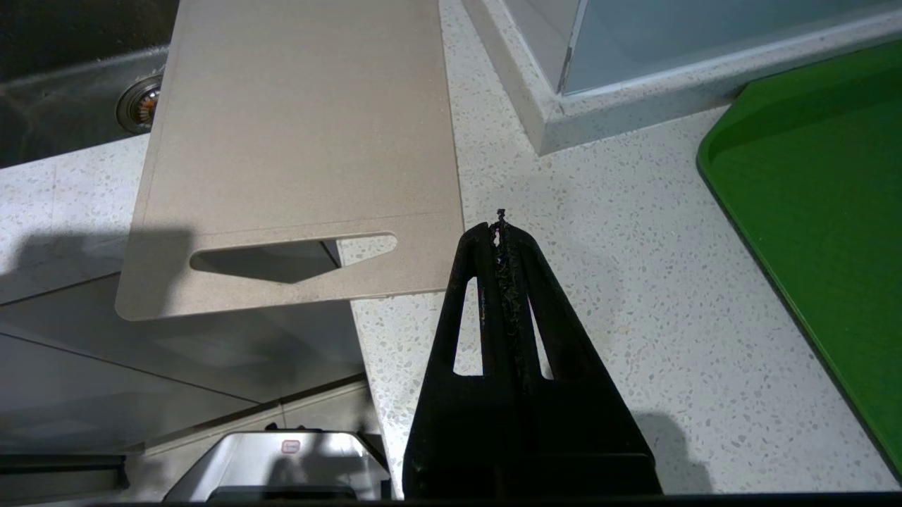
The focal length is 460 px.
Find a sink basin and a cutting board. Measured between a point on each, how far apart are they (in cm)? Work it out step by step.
Sink basin: at (82, 46), depth ≈ 65.5 cm
Cutting board: at (301, 146), depth ≈ 38.2 cm
Offset in the image plane ≈ 46.3 cm
Depth offset = 65.5 − 38.2 = 27.3 cm
Distance = √(offset in the image plane² + depth offset²) = √(46.3² + 27.3²) = 53.7 cm
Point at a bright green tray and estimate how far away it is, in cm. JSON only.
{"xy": [800, 152], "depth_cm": 38.2}
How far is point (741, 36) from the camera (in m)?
0.35
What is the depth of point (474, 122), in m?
0.39
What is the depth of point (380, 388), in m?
0.28
